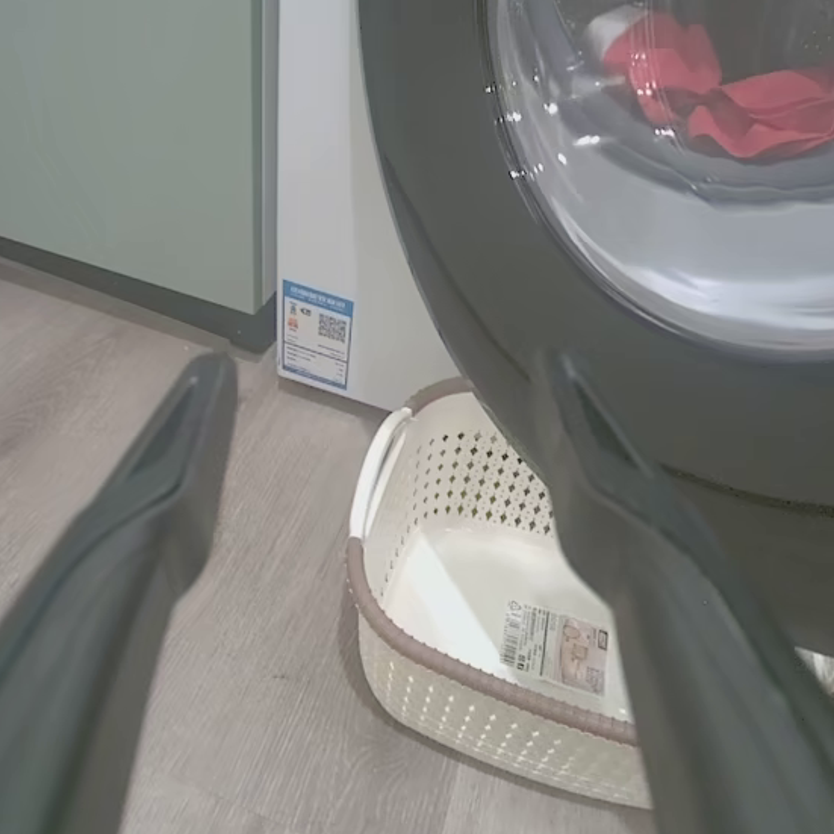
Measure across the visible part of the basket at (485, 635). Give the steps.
True span ~ 26.7 cm
Opposite edges: (435, 387), (514, 772)
Span in pixels = sqrt((514 - 435)**2 + (772 - 387)**2) = 393 px
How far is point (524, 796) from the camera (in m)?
0.504
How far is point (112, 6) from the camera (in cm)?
57.5
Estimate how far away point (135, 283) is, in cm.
80.8
